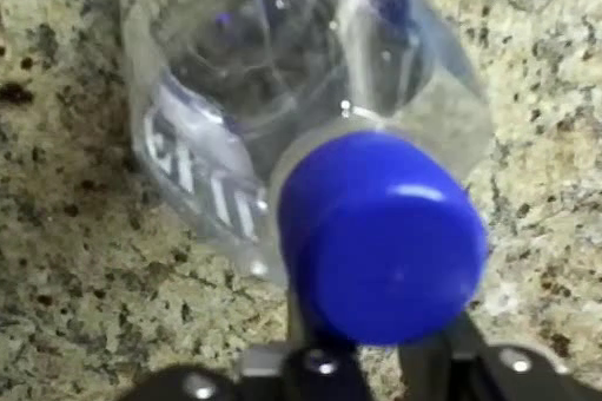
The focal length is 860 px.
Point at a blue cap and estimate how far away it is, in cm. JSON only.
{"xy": [398, 268], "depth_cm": 12.4}
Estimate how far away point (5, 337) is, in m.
0.34
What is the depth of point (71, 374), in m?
0.36
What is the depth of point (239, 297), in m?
0.35
